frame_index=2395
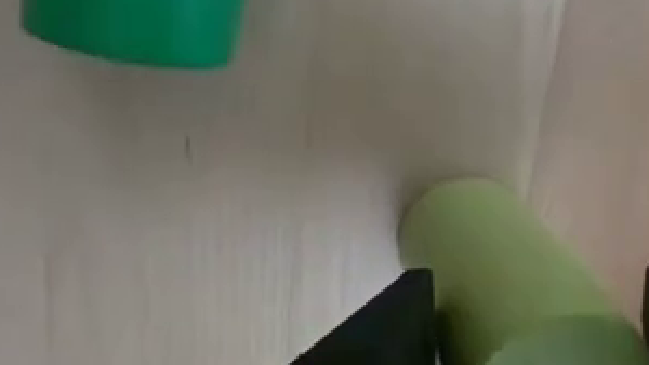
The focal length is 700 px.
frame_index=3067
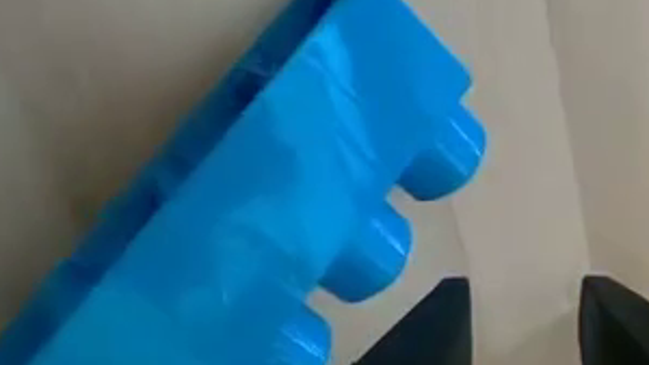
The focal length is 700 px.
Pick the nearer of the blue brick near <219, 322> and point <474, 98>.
the blue brick near <219, 322>

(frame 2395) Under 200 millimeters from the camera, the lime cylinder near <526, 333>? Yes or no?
yes

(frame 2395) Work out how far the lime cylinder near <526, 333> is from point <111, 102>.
90 millimeters

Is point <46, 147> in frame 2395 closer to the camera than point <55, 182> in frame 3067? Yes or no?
yes

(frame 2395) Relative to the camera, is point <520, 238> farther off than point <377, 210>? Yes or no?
no

